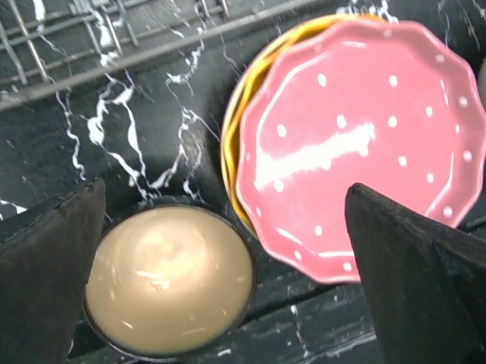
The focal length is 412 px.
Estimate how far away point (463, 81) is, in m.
0.300
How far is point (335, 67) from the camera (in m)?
0.294
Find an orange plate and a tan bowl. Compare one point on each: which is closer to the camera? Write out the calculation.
Orange plate: pixel (233, 122), depth ≈ 28.2 cm
Tan bowl: pixel (169, 281), depth ≈ 34.0 cm
Comparison: 28.2 < 34.0
Closer to the camera: orange plate
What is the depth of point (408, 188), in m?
0.321
